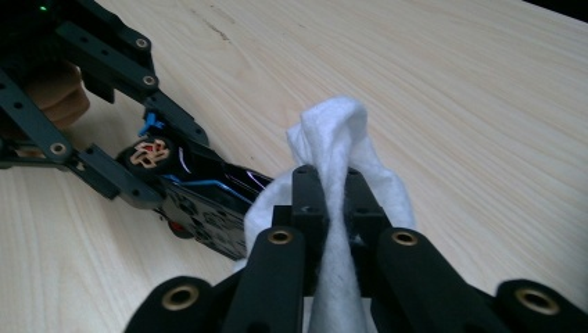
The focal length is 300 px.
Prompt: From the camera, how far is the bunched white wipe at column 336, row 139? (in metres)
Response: Measured from the camera, the bunched white wipe at column 336, row 139 is 0.096 metres away.

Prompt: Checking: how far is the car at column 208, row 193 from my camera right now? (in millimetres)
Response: Looking through the camera, the car at column 208, row 193 is about 130 millimetres away.

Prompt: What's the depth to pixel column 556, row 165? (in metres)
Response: The camera sees pixel column 556, row 165 at a depth of 0.209 metres.

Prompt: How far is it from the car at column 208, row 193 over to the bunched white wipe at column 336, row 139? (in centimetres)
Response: The distance from the car at column 208, row 193 to the bunched white wipe at column 336, row 139 is 6.4 centimetres.

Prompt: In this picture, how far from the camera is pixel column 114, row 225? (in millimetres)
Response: The range from the camera to pixel column 114, row 225 is 186 millimetres.

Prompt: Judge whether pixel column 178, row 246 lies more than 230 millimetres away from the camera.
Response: no

